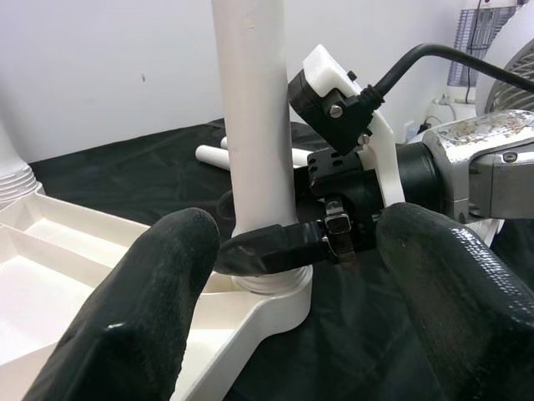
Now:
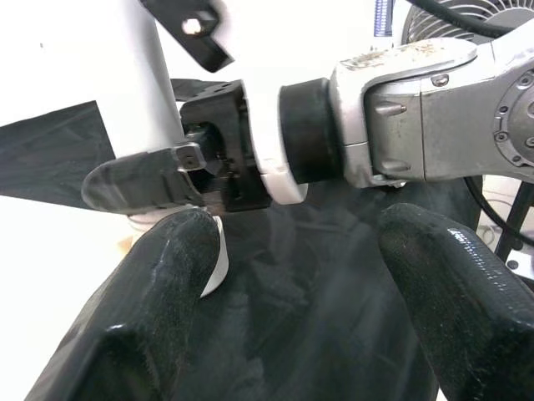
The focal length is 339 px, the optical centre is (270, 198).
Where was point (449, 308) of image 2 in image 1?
on the gripper
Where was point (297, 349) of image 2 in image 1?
out of view
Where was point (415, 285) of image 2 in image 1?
on the gripper
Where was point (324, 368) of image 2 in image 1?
out of view
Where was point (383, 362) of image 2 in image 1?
out of view
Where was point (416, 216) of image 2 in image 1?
on the gripper
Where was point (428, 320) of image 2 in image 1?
on the gripper
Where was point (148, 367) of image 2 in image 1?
on the gripper
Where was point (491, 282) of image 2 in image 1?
on the gripper
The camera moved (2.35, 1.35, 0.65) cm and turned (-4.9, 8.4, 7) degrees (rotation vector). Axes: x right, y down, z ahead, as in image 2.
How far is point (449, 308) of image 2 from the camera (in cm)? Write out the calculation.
Same point in image 1: it moves with the camera, so can't triangulate
Depth ≈ 6.5 cm
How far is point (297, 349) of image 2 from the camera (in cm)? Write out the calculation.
Same point in image 1: out of view, so can't triangulate
Depth ≈ 17.7 cm
